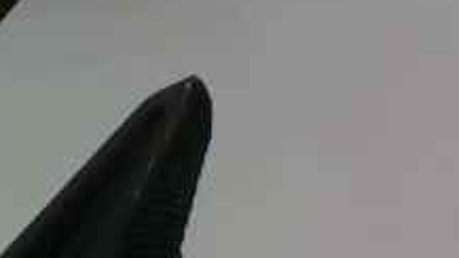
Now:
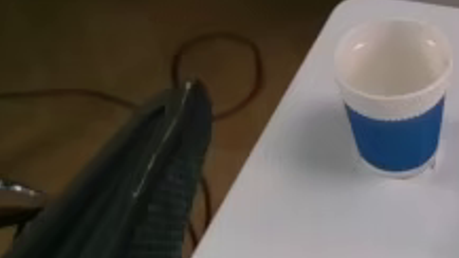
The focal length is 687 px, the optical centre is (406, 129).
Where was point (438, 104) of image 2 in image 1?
out of view
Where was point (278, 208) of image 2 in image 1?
out of view
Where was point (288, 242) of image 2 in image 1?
out of view
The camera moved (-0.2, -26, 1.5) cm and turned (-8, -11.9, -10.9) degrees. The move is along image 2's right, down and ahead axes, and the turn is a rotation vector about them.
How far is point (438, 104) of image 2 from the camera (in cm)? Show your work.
In image 1: out of view, so can't triangulate
Depth ≈ 44.8 cm
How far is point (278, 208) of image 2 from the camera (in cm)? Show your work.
In image 1: out of view, so can't triangulate
Depth ≈ 47.9 cm
